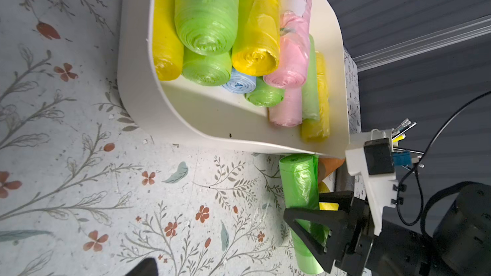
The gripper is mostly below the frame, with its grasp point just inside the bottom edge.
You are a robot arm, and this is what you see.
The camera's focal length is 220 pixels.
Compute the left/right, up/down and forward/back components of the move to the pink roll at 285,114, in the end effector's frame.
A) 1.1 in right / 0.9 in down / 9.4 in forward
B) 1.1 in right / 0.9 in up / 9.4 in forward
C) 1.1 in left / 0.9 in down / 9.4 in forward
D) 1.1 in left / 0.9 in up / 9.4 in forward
A
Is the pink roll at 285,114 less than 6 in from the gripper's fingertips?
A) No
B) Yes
A
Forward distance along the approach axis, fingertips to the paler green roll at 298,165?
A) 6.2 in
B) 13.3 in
A
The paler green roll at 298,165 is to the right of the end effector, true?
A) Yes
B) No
A
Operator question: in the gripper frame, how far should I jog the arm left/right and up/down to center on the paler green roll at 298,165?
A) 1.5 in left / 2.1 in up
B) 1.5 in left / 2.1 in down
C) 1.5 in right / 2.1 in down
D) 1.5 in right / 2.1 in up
C
